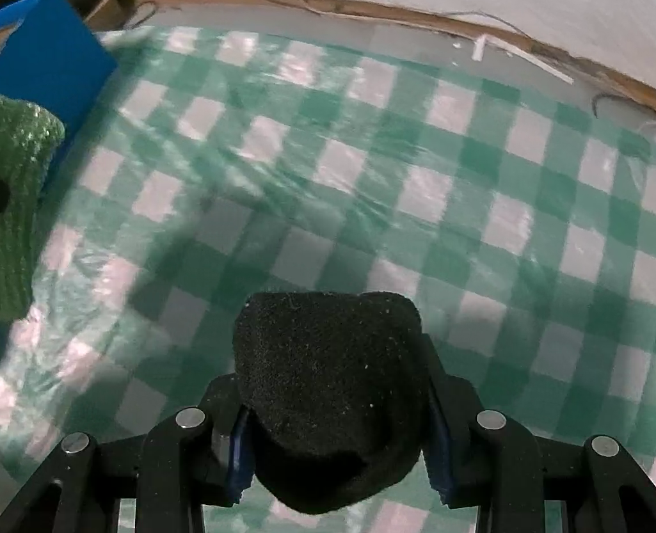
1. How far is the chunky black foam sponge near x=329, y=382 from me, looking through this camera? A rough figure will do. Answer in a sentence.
The z-distance from the camera to the chunky black foam sponge near x=329, y=382 is 8 cm.
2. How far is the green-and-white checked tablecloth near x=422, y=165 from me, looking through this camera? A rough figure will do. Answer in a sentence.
The z-distance from the camera to the green-and-white checked tablecloth near x=422, y=165 is 25 cm.
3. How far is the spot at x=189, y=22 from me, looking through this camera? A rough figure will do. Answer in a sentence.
The z-distance from the camera to the spot at x=189, y=22 is 83 cm.
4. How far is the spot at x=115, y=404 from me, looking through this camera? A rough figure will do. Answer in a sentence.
The z-distance from the camera to the spot at x=115, y=404 is 23 cm.
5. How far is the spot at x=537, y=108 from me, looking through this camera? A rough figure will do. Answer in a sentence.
The z-distance from the camera to the spot at x=537, y=108 is 24 cm.
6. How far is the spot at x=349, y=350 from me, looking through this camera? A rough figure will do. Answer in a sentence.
The z-distance from the camera to the spot at x=349, y=350 is 9 cm.
